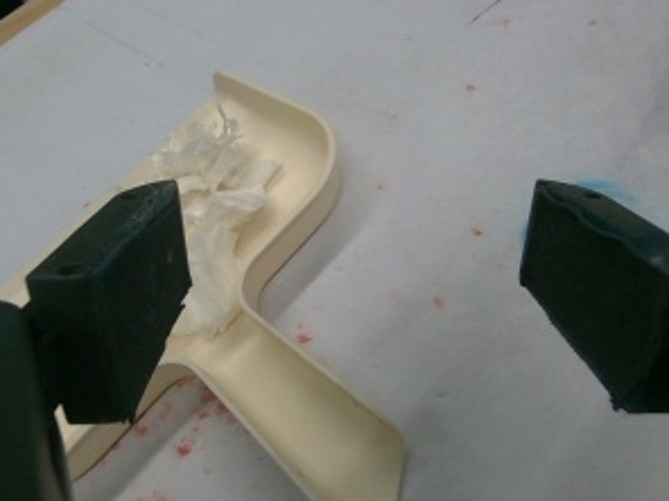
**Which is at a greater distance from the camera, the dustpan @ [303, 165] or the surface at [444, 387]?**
The dustpan @ [303, 165].

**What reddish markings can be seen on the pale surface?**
Small scattered red specks

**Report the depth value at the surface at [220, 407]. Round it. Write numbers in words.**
Six inches.

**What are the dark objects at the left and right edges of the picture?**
The gripper's fingers

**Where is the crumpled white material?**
In the dustpan

